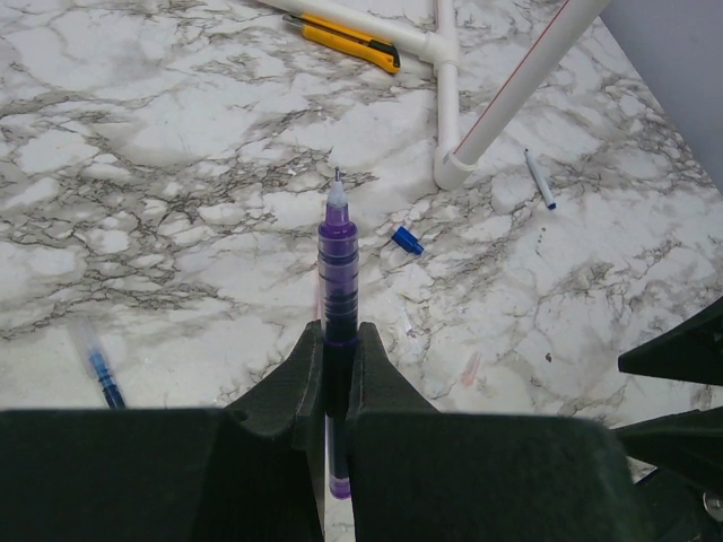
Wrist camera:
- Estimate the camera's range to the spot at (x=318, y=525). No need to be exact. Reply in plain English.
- Somewhere near 9 cm.
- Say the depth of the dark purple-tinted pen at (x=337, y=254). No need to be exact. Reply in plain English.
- It's 10 cm away.
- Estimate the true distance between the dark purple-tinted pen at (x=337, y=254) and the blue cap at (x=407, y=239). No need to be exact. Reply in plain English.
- 34 cm or so.
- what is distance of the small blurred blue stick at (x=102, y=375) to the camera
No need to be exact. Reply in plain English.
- 32 cm from the camera.
